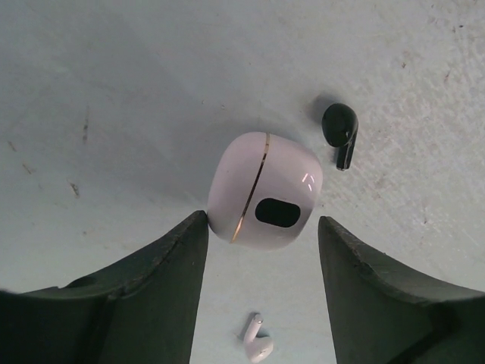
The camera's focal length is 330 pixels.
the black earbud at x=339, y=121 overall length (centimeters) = 3
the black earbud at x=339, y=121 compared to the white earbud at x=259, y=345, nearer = black earbud
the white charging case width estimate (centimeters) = 4
